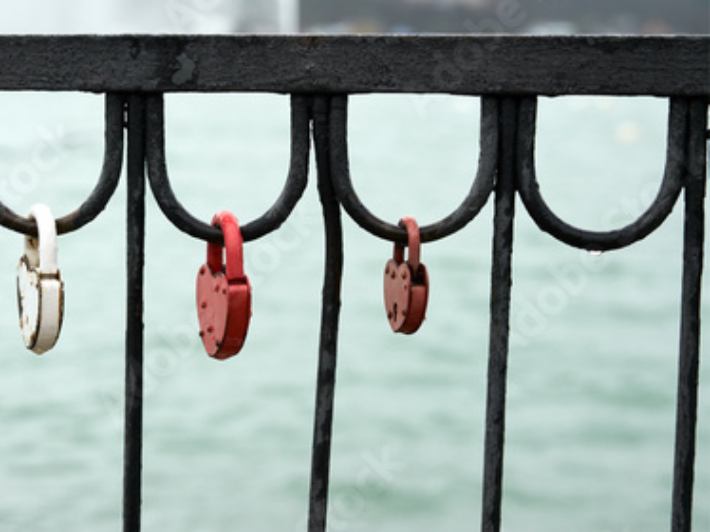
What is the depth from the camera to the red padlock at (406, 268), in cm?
140.5
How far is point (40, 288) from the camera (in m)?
1.356
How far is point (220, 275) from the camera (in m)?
1.364
